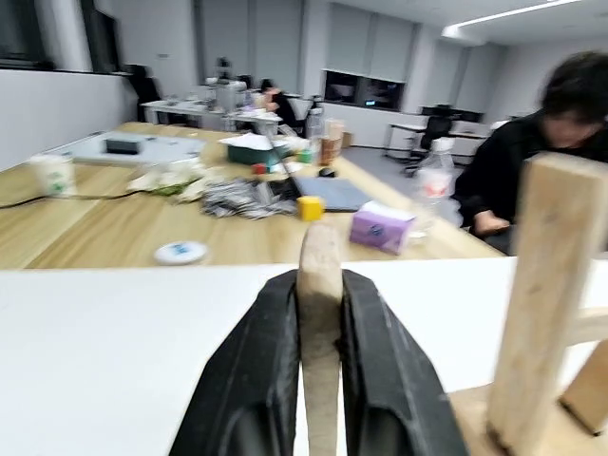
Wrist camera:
Seen from the camera, the surface at (135, 258) lies at a depth of 453 millimeters.
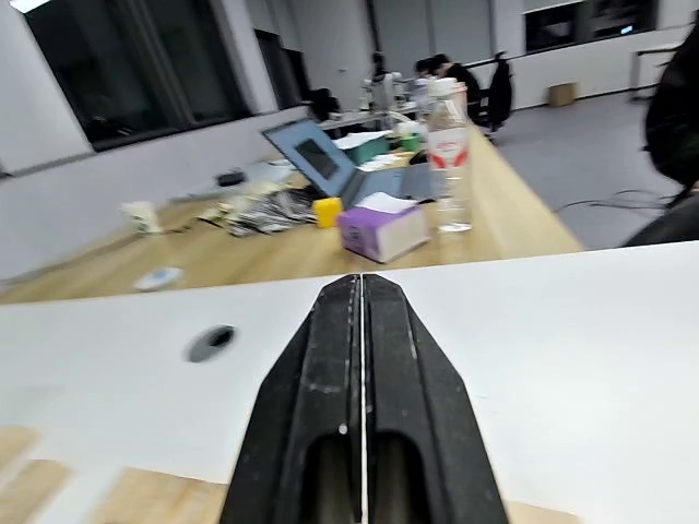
Seen from the camera, the surface at (139, 215) lies at a depth of 933 millimeters.
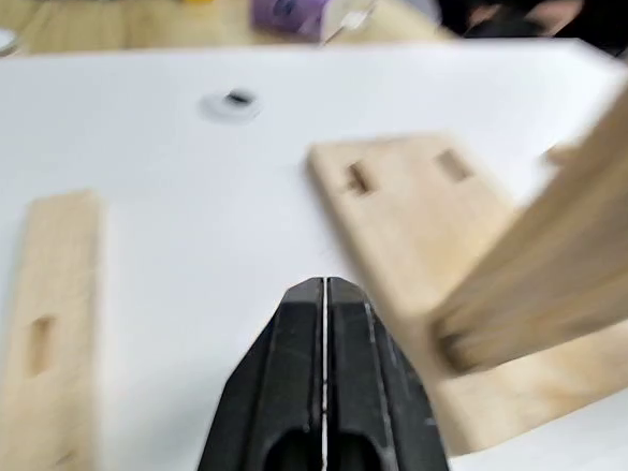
Seen from the camera, the surface at (50, 403) lies at a depth of 130 millimeters.
